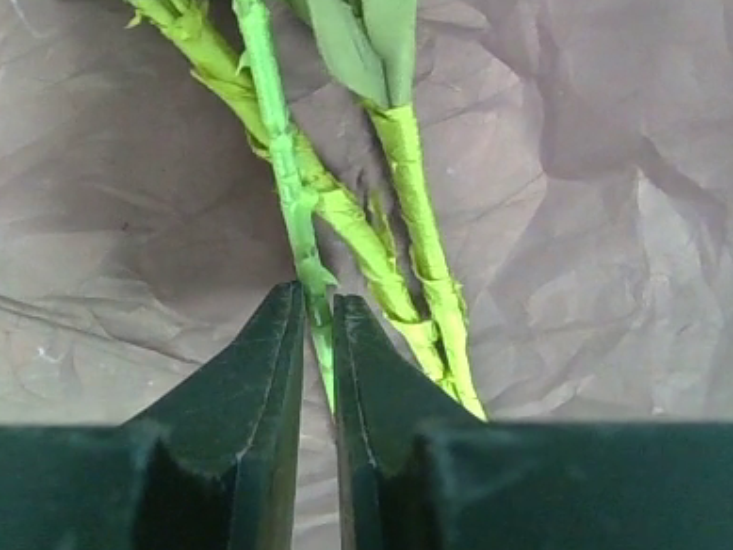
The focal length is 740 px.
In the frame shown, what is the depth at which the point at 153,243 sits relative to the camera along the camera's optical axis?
5.74 inches

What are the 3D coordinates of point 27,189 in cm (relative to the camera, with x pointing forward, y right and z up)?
(13.4, -6.3, 1.6)

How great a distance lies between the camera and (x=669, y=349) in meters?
0.19

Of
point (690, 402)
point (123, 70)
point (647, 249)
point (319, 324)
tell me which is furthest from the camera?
point (690, 402)

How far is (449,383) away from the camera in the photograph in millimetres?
174

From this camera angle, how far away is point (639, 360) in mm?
194

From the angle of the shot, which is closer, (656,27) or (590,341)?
(656,27)

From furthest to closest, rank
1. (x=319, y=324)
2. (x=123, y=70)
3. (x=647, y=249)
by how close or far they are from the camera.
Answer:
(x=647, y=249) → (x=319, y=324) → (x=123, y=70)

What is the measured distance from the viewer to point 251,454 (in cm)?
7.4

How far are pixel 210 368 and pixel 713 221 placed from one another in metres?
0.13

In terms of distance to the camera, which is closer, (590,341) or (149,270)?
(149,270)

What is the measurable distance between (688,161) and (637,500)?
15.1cm

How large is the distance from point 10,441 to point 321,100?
11.2 cm

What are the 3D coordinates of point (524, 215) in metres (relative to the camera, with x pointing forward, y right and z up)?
(0.164, 0.035, 0.013)

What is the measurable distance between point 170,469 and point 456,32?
11.7 centimetres

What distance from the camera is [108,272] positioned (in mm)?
147

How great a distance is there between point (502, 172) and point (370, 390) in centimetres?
7.9

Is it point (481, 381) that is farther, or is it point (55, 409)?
point (481, 381)

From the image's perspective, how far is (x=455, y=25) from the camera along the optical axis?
139 mm

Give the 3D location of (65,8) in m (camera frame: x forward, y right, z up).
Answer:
(0.120, -0.051, 0.045)

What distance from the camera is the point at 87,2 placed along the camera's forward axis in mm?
120

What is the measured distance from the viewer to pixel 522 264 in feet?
0.56
